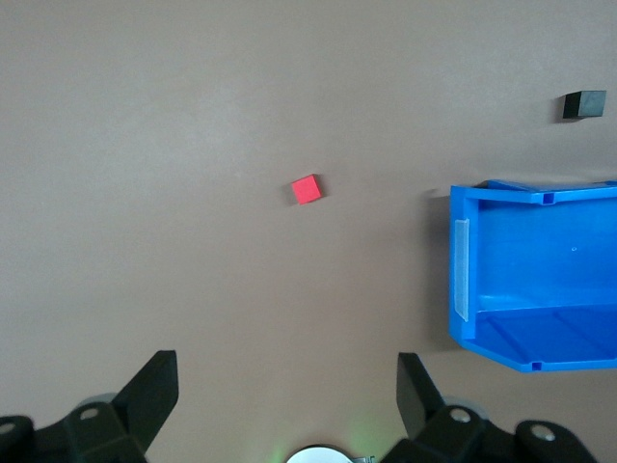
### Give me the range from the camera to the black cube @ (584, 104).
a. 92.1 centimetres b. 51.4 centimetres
b.

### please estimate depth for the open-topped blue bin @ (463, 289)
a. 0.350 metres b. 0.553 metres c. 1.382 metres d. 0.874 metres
b.

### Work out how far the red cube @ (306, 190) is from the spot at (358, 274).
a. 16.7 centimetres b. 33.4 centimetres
a.

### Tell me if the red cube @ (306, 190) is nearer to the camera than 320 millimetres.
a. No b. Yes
a.

